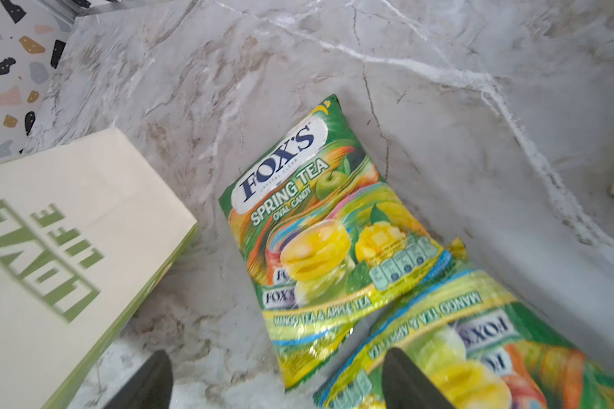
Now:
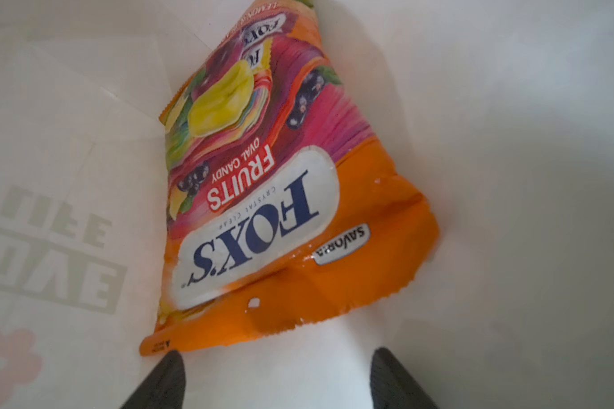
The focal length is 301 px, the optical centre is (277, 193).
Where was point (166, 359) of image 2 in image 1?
on the gripper
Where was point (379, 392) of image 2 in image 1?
on the gripper
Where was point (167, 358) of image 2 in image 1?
on the gripper
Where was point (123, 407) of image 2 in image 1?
on the gripper
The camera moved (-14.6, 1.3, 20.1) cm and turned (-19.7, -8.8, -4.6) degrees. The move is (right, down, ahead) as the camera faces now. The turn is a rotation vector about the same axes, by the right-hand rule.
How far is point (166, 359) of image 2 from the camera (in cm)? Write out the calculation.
In image 1: it moves with the camera, so can't triangulate
Depth by eye ≈ 8.6 cm
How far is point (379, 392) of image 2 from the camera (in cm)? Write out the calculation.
In image 1: it moves with the camera, so can't triangulate
Depth by eye ≈ 8.6 cm
